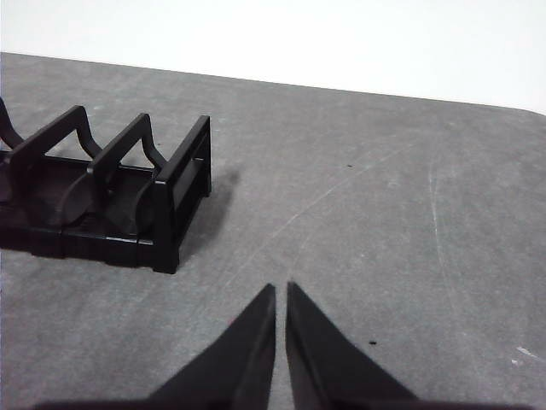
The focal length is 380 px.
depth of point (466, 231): 0.366 m
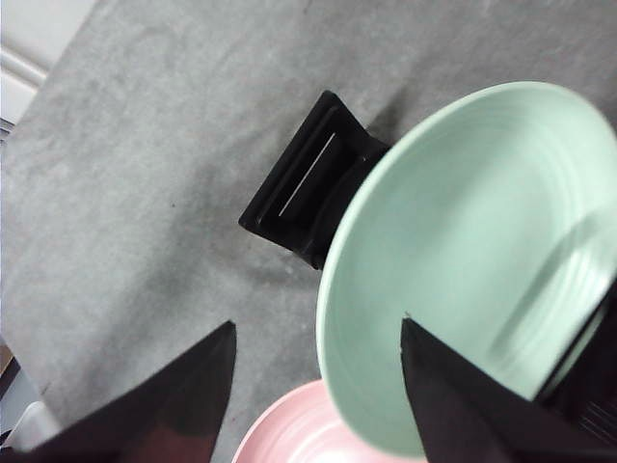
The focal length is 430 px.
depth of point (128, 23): 0.566 m
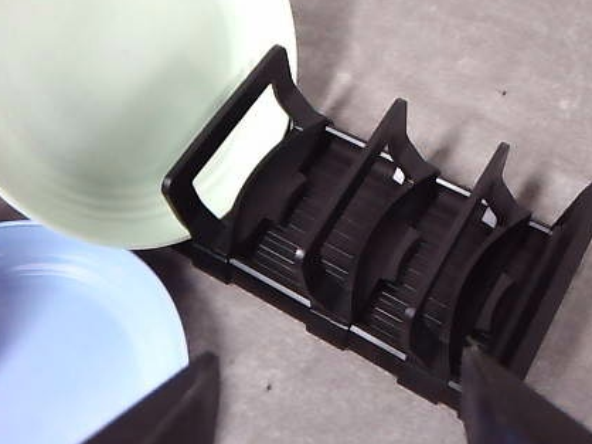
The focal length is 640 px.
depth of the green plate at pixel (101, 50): 0.329 m
